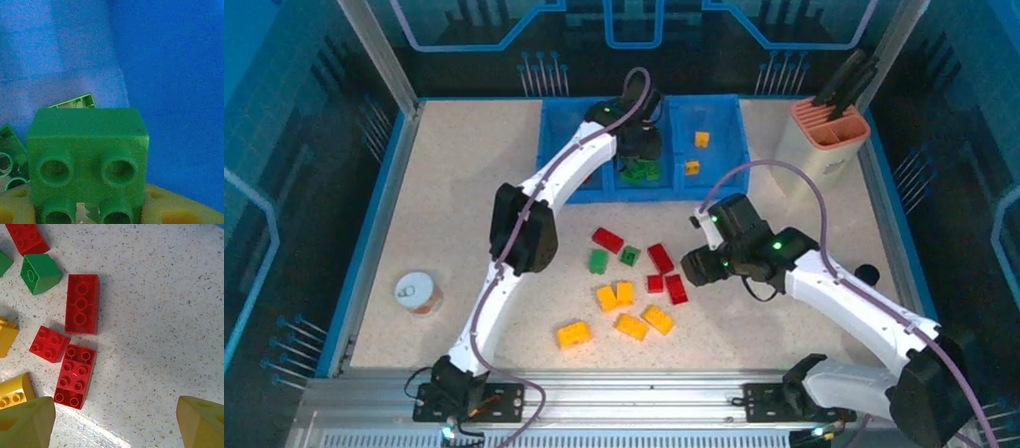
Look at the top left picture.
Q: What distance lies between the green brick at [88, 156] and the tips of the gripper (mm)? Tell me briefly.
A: Looks like 34 mm.
